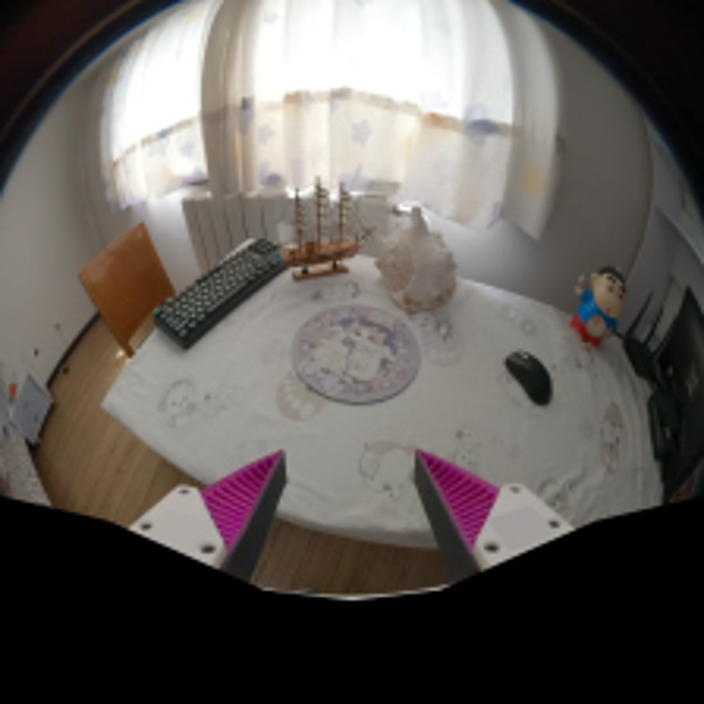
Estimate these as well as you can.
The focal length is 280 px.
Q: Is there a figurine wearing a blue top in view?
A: Yes, there is.
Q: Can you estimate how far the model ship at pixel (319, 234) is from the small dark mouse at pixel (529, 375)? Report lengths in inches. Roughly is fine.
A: Straight line: 20 inches.
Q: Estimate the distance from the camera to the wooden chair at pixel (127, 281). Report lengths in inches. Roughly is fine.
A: The wooden chair at pixel (127, 281) sits about 29 inches away.
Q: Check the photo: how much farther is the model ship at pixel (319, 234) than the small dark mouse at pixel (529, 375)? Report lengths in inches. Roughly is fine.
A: Just about 4 inches.
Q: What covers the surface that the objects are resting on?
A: The table is covered with a white cloth that has cartoon drawings on it.
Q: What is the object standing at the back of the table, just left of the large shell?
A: It is a wooden model sailing ship on a stand.
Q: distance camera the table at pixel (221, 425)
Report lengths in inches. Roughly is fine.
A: I'd estimate 15 inches.
